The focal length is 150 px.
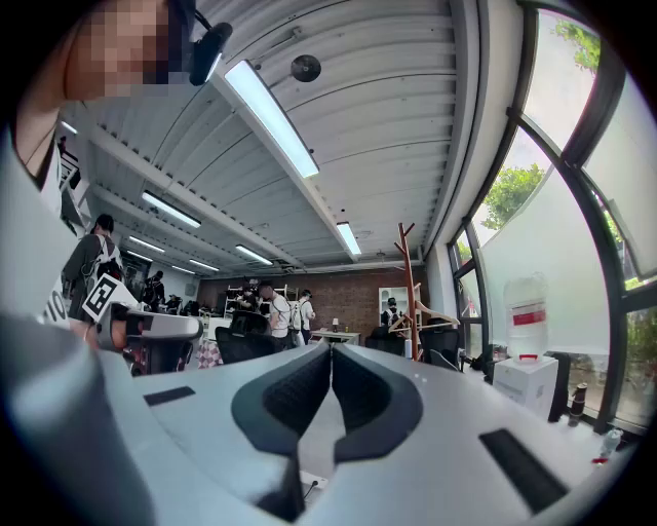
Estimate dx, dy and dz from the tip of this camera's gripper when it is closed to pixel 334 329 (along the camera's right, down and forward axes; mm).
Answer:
(113, 1741, 4216)

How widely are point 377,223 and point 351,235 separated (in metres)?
0.666

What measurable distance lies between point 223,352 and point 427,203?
3288 mm

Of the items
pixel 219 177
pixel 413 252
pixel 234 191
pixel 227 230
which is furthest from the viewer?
pixel 413 252

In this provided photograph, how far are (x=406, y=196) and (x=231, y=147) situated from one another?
8.359 ft

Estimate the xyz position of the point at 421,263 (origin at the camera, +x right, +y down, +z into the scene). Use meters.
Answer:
(2.421, -0.103, 3.797)

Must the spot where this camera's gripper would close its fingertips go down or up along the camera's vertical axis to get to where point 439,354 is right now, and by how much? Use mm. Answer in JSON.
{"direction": "down", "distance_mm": 812}

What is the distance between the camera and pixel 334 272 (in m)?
4.911

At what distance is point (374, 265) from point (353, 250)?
1.185 meters

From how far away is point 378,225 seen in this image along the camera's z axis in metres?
3.012

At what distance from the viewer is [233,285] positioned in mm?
5544

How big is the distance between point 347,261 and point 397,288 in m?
1.865

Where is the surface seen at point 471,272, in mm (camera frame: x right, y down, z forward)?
(2334, 89, 2047)

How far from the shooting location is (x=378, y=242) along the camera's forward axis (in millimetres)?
3723

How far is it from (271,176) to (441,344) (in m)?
3.177

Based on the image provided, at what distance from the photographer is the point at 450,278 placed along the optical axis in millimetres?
2619

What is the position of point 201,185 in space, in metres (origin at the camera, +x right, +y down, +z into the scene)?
(-2.133, -1.359, 1.961)

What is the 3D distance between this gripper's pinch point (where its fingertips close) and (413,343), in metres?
0.836

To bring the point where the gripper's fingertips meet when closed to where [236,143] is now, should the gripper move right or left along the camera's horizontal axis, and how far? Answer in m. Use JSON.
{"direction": "left", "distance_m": 1.117}

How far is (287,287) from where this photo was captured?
5376 mm

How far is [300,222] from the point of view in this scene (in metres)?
3.058

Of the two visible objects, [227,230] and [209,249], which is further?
[209,249]

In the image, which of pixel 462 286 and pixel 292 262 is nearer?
pixel 462 286

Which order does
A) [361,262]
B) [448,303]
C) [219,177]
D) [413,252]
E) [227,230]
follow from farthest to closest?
[361,262] > [413,252] > [227,230] > [448,303] > [219,177]

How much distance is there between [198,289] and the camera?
582.2cm

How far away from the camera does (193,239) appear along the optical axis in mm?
3679

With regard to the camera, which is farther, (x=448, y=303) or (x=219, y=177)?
(x=448, y=303)
